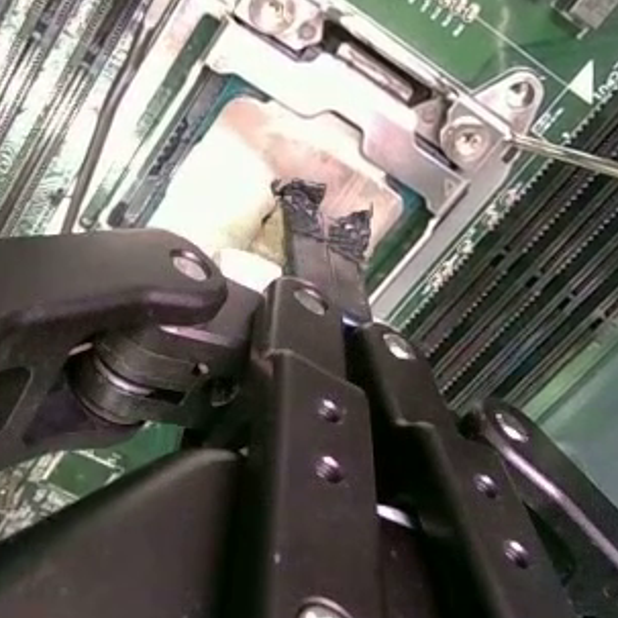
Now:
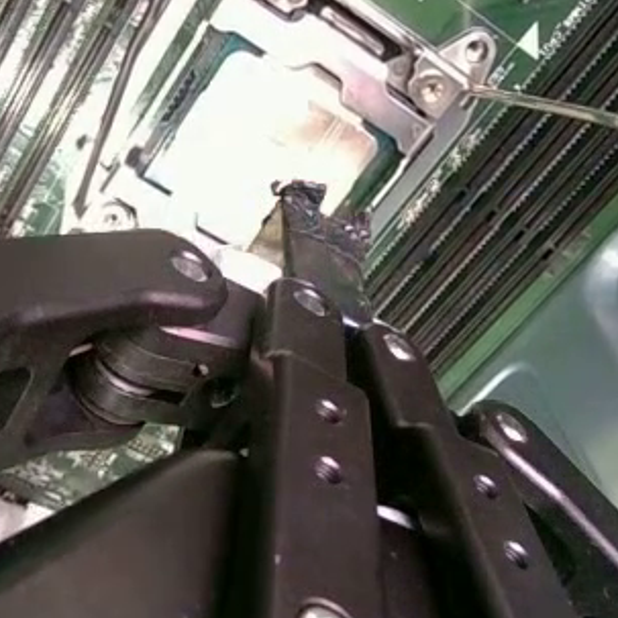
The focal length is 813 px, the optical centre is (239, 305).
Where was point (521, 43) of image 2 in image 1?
[572, 85]
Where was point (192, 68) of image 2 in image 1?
[185, 115]
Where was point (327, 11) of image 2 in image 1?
[345, 48]
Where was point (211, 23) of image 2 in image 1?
[207, 63]
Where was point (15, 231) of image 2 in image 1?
out of view
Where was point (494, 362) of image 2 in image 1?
hidden
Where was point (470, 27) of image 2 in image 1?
[513, 67]
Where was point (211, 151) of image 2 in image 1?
[207, 211]
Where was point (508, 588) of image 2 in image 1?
on the gripper
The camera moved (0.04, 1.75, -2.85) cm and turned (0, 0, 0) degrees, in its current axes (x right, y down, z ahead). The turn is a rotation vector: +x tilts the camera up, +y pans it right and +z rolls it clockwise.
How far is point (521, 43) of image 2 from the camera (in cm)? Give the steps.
In image 1: (572, 85)
Lens distortion: small
With the camera's turn undone = (572, 85) rotated by (0, 0, 0) degrees = (572, 85)
Parallax in x = 572 - 521 = 51 px
Pixels from centre = 572 - 239 = 333 px
Depth = (focal length × move right - pixels from centre × move ahead) / parallax = (813 × 0.04 - 333 × (-2.85)) / 51 = (32.52 - (-949.05)) / 51 = 981.57 / 51 = 19.2 cm
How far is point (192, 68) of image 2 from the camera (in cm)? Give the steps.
In image 1: (185, 115)
Lens distortion: small
With the camera's turn undone = (185, 115) rotated by (0, 0, 0) degrees = (185, 115)
Parallax in y = 115 - 68 = 47 px
Pixels from centre = 115 - 305 = -190 px
Depth = (focal length × move down - pixels from centre × move ahead) / parallax = (813 × 1.75 - (-190) × (-2.85)) / 47 = (1422.75 - 541.5) / 47 = 881.25 / 47 = 18.8 cm
